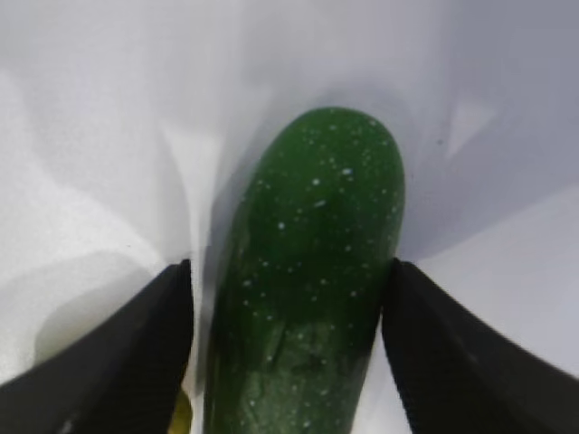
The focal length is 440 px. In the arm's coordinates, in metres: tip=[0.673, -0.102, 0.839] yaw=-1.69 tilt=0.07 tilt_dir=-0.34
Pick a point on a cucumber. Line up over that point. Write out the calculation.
Cucumber: pixel (308, 281)
Going straight down, the gripper lands at: (287, 293)
Error right in the picture ≈ 0.004 m
Error up in the picture ≈ 0.016 m
Picture right, in the arm's axes = (cos(yaw), sin(yaw)) = (cos(-1.69), sin(-1.69)) = (-0.119, -0.993)
Picture up, in the arm's axes = (-sin(yaw), cos(yaw)) = (0.993, -0.119)
Move = error right × picture right + error up × picture up = 0.004 × (-0.119, -0.993) + 0.016 × (0.993, -0.119) = (0.015, -0.006) m
Target = tip + move = (0.673, -0.102) + (0.015, -0.006) = (0.688, -0.108) m
Distance to move = √(0.015² + (-0.006)²) = 0.016 m
Lined up already (within 0.02 m)? 0.016 < 0.02, so yes
